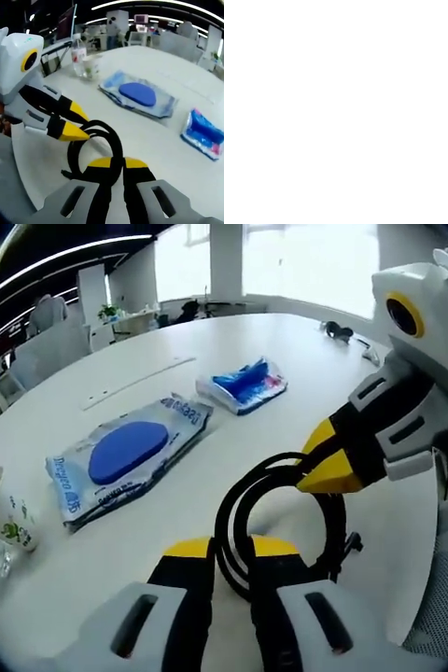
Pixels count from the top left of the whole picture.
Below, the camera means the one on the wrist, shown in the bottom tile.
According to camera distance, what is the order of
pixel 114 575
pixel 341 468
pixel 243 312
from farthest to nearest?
pixel 243 312 → pixel 114 575 → pixel 341 468

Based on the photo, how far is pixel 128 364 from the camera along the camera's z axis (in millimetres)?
469

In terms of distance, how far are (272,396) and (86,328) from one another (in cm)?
201.2

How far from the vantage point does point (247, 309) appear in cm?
187.3

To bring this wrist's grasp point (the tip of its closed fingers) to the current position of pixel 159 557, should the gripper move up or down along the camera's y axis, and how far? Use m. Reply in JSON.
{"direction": "down", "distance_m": 0.036}

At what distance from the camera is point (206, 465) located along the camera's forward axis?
210 mm

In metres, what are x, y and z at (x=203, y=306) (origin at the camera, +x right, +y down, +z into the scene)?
(-0.297, -2.014, 2.280)

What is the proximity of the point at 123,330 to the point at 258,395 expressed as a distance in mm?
5081

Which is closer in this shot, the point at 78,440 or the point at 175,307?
the point at 78,440

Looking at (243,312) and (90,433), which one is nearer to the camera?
(90,433)

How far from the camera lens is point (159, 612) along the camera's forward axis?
0.145 ft

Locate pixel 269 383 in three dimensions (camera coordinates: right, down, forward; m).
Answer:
(0.081, -0.114, 0.329)

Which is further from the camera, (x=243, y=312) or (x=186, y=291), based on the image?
(x=186, y=291)

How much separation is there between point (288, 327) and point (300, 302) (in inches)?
59.71

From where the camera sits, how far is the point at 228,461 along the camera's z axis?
8.43 inches

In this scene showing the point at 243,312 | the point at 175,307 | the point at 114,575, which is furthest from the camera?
the point at 175,307

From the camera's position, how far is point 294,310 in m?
1.841

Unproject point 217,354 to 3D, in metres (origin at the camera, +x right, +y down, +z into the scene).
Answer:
(-0.018, -0.243, 0.472)

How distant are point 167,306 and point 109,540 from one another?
9.890 feet

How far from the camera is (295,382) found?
0.353m

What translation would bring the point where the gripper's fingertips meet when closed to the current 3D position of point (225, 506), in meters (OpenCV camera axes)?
(0.003, -0.013, 0.014)

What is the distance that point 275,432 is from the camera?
0.247 metres

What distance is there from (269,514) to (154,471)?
0.121 m

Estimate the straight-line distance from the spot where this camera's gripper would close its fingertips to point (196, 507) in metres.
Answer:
0.056

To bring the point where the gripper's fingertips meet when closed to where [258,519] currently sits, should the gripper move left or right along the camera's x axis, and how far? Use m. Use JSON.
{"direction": "right", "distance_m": 0.033}

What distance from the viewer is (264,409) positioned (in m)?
0.284

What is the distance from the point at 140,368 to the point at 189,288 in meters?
3.461
